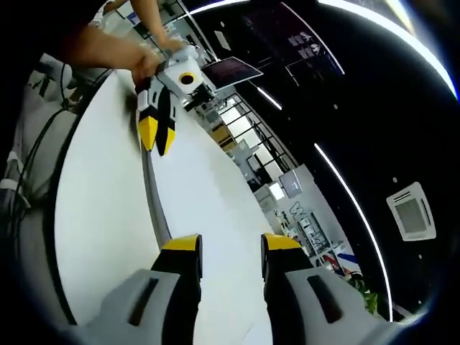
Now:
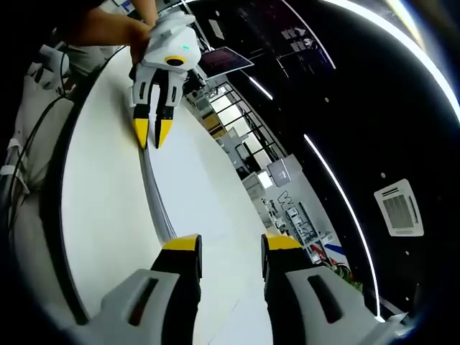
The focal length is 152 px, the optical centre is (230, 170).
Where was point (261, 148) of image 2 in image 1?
[272, 159]
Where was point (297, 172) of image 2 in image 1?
[309, 182]
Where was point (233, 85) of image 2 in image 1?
[242, 97]
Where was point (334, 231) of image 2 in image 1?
[347, 239]
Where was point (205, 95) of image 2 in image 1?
[215, 108]
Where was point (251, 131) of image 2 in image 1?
[261, 142]
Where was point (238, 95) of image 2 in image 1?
[247, 106]
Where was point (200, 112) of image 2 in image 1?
[210, 125]
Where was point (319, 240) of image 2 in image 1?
[332, 250]
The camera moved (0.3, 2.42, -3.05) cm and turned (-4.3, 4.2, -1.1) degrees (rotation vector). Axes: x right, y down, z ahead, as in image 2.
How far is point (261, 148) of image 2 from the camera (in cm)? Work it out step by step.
Match in image 1: (272, 159)
Lens distortion: small
Corrected for the turn = (272, 159) rotated by (4.3, -4.2, 1.1) degrees = (261, 148)
Shift in x = 261 - 261 = 0 px, too small to triangulate
Depth ≈ 526.7 cm
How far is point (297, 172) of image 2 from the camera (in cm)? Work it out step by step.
Match in image 1: (309, 182)
Lens distortion: too large to triangulate
Depth ≈ 518.7 cm
